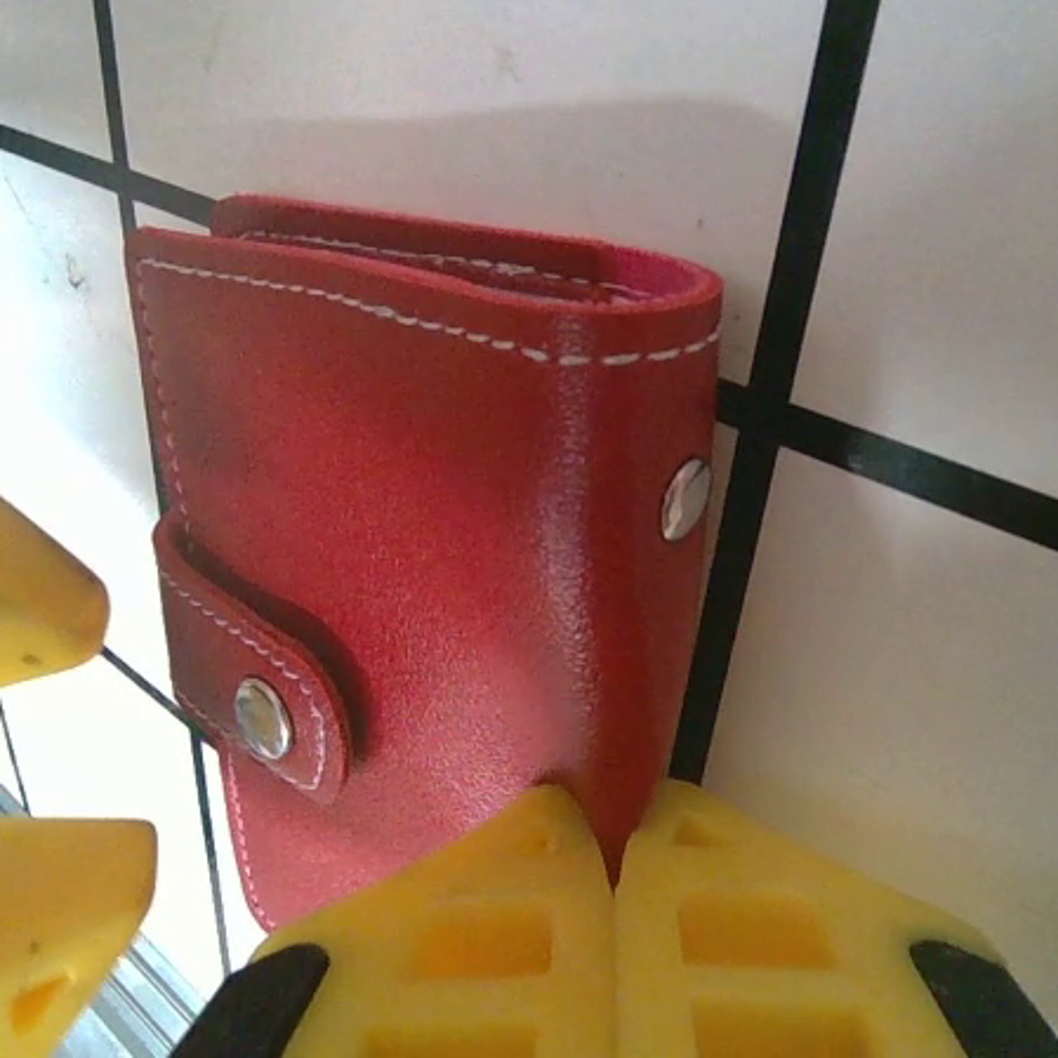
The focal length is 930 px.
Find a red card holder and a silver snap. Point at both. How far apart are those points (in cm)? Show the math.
Red card holder: at (434, 432), depth ≈ 7.8 cm
Silver snap: at (267, 729), depth ≈ 10.6 cm
Difference across the image ≈ 4.0 cm
Depth difference = 10.6 − 7.8 = 2.8 cm
Total distance = √(difference across the image² + depth difference²) = √(4.0² + 2.8²) = 4.9 cm
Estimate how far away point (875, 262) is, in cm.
6.9
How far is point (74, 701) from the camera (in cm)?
21.4
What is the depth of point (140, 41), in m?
0.114
